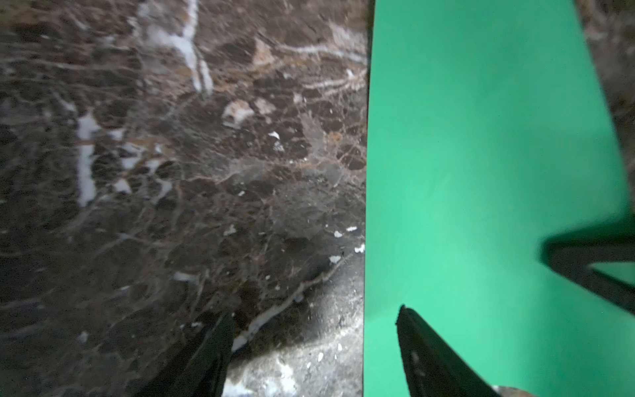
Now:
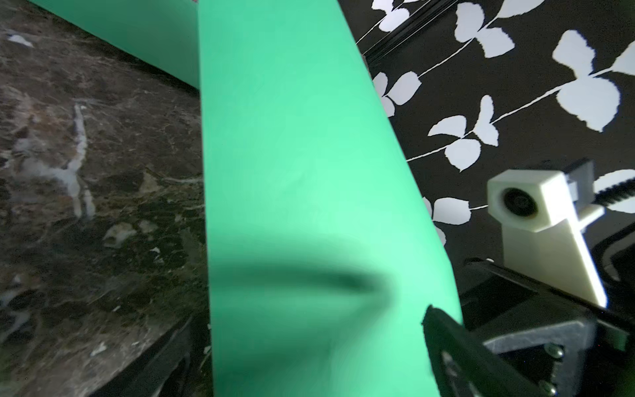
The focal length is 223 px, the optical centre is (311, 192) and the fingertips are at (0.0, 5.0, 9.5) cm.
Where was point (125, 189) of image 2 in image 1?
[238, 60]
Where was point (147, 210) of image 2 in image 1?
[262, 86]
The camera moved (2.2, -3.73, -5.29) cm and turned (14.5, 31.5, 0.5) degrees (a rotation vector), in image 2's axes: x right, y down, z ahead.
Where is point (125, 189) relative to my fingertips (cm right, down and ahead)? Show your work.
In image 1: (238, 60)
Lens distortion: small
With the camera's turn undone = (238, 60) rotated by (-14.5, -31.5, -0.5) degrees = (75, 93)
Disparity in y = 93 - 189 = -96 px
Pixels from centre = 93 - 192 = -99 px
Depth = (focal length · move down - pixels from centre · move ahead) / disparity = (223 · (-3.73) - (-99) · (-5.29)) / (-96) = (-831.79 - 523.71) / (-96) = -1355.5 / (-96) = 14.1 cm
Right of the camera = (x - centre x) · depth / focal length = (125 - 311) · 14.1 / 223 = -11.8 cm
Down from the camera = (y - centre y) · depth / focal length = (189 - 192) · 14.1 / 223 = -0.2 cm
Offset = (right, down, depth) - fingertips = (-11.8, -0.2, 14.1) - (0.0, 5.0, 9.5) = (-11.8, -5.2, 4.6) cm
Between the fingers? no
